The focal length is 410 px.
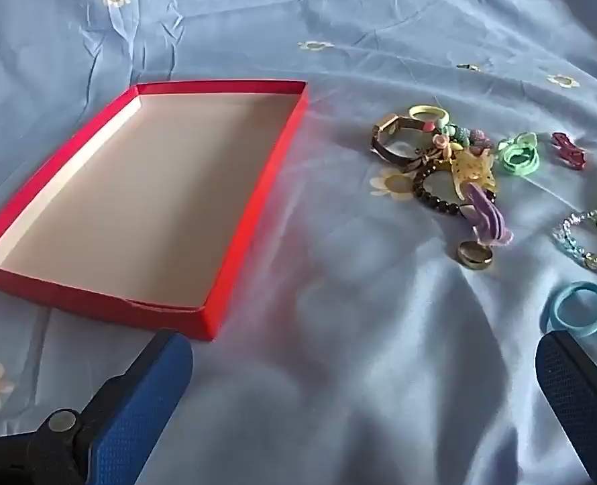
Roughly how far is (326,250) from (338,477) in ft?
0.44

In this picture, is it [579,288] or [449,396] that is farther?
[579,288]

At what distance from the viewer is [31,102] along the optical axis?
50.7cm

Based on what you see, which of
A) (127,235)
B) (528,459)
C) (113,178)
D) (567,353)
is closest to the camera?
(567,353)

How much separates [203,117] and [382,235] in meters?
0.25

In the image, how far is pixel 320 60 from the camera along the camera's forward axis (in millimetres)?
472

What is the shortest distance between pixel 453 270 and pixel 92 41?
59.3 cm

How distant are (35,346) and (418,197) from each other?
0.932 feet

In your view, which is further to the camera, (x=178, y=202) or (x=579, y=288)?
(x=178, y=202)

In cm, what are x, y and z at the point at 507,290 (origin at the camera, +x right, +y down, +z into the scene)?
(11.3, 2.8, 20.4)

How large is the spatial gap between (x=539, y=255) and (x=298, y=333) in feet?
0.50

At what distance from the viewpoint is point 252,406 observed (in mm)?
181

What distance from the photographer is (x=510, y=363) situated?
17.3 cm

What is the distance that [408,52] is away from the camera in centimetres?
48.3

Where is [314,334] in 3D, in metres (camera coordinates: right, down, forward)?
(0.007, 0.046, 0.205)

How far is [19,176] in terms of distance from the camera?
346mm

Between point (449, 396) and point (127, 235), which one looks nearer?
point (449, 396)

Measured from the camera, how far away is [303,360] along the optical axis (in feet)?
0.64

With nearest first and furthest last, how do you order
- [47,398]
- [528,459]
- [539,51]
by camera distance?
[528,459] < [47,398] < [539,51]

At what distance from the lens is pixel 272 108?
0.41 metres

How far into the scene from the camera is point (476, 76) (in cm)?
40.4

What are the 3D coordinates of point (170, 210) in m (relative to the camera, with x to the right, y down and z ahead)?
(-0.098, -0.022, 0.302)

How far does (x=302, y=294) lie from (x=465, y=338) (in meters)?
0.09
